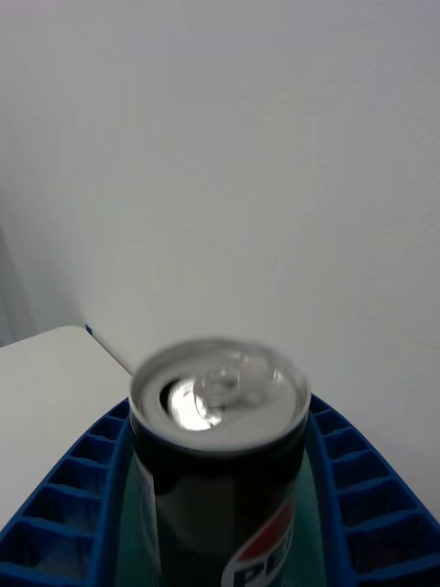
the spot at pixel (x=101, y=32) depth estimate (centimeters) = 37.5
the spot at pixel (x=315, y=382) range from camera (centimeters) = 29.9
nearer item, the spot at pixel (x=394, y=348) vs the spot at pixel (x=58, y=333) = spot at pixel (x=394, y=348)
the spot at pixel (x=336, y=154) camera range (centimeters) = 22.7
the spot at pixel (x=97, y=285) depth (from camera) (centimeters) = 59.0
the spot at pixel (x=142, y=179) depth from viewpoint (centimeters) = 39.8
